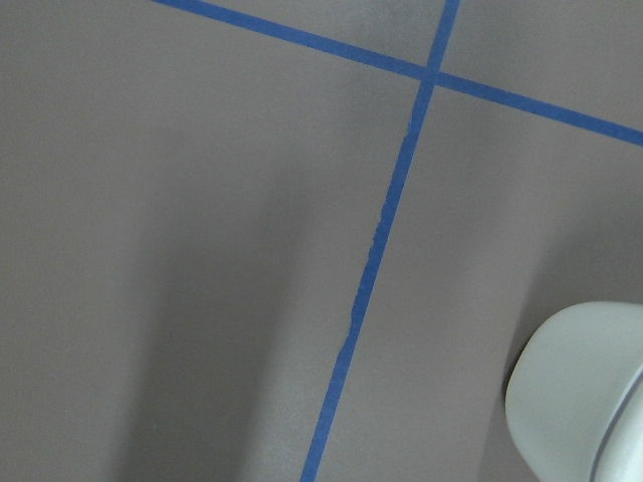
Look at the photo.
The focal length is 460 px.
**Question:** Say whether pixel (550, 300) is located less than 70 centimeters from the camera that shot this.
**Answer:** Yes.

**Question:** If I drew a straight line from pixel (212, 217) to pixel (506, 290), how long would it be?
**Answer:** 21.6 centimeters.

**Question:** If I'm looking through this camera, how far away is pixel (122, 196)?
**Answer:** 33.2 centimeters.

